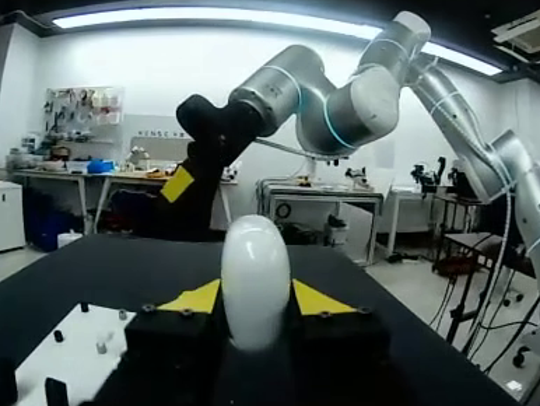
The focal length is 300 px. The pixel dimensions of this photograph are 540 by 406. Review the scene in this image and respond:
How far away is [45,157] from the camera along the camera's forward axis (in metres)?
2.714

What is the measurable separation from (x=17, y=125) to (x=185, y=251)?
143.18 inches

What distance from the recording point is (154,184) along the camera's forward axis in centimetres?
258.8

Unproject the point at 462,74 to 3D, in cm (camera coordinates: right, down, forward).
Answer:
(280.6, -175.3, 329.7)

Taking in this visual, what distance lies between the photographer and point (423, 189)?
276.9 cm

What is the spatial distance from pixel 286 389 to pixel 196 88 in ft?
10.359

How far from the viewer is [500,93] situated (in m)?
3.371

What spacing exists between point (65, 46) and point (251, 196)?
10.186 feet

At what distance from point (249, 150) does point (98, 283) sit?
2.660 m

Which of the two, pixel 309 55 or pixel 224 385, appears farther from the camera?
pixel 309 55

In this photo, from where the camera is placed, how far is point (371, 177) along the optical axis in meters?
2.683

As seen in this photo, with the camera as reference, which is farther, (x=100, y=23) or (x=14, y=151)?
(x=100, y=23)

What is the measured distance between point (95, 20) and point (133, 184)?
1939 millimetres

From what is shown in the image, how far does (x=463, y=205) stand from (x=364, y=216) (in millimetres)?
1127

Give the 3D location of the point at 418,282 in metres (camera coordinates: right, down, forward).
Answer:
(1.323, 0.732, 2.338)

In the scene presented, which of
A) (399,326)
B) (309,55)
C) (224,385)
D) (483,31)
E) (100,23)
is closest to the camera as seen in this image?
(224,385)

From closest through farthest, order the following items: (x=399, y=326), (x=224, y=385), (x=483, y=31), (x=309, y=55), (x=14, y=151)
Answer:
(x=224, y=385) < (x=399, y=326) < (x=309, y=55) < (x=14, y=151) < (x=483, y=31)

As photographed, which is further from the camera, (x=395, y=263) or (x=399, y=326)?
(x=395, y=263)

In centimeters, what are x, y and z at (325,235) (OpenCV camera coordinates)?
(57.1, 34.6, 301.9)

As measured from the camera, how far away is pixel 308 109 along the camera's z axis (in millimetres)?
459

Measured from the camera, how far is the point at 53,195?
2771 mm

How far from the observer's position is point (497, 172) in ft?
1.585

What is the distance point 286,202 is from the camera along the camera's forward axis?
9.677 feet
